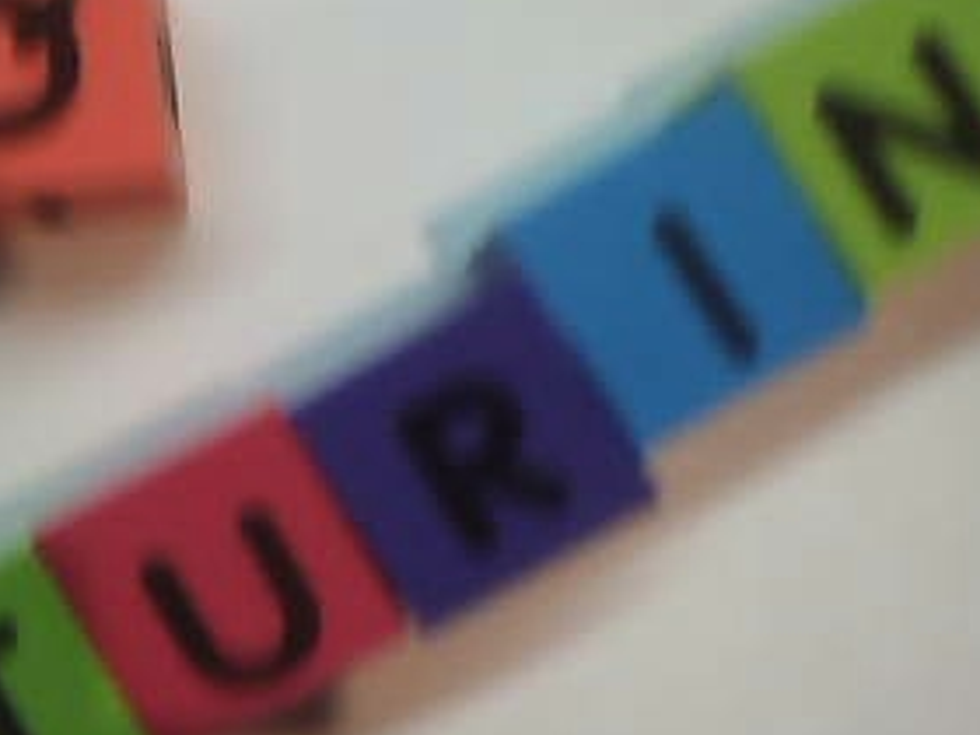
Sliding a ruler held flat across the picture from its bottom edge upward, which of the red block at [222, 582] or the orange block at [12, 33] does the ruler reach first?
the red block

In standard image coordinates, where y grows downward, which of the red block at [222, 582] or the blue block at [691, 271] has the larger y value?
the red block

To get the orange block at [12, 33] sliding away from the red block at [222, 582], which side of it do I hit, left or right, camera view?
right

In a Cartesian frame with y pointing up over the image, would subtracting the y of the blue block at [691, 271] from the y of the orange block at [12, 33] give a negative or positive number?
positive

If the image's left-right axis were kept as is, which side of the orange block at [12, 33] would the red block at [222, 582] be on: right or left?
right

